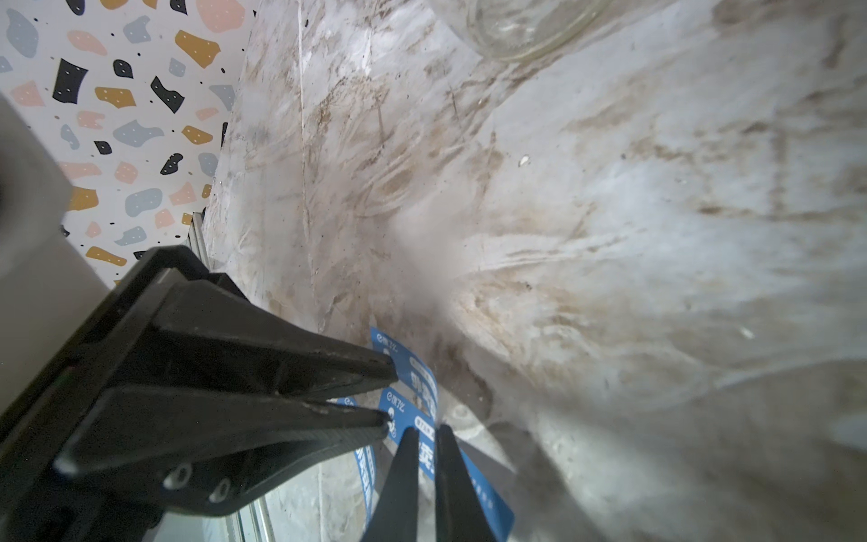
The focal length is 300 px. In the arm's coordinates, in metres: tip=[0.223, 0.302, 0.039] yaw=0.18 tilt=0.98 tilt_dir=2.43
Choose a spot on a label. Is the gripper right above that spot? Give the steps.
Label: pixel (424, 389)
Spot straight below the gripper: (474, 428)
Gap right in the picture ~ -0.024 m
Gap up in the picture ~ 0.010 m
Picture right, in the arm's axes = (cos(yaw), sin(yaw)) = (cos(0.18), sin(0.18)) = (0.984, 0.179)
Picture up, in the arm's axes = (-sin(yaw), cos(yaw)) = (-0.179, 0.984)
Move = gap right * picture right + gap up * picture up = -0.024 * (0.984, 0.179) + 0.010 * (-0.179, 0.984) = (-0.025, 0.006) m
New position = tip + move = (0.223, 0.302) + (-0.025, 0.006) = (0.198, 0.308) m
Length of the move = sqrt((-0.025)**2 + 0.006**2) = 0.026 m
Lined up (within 0.02 m)? 0.026 >= 0.02, so no
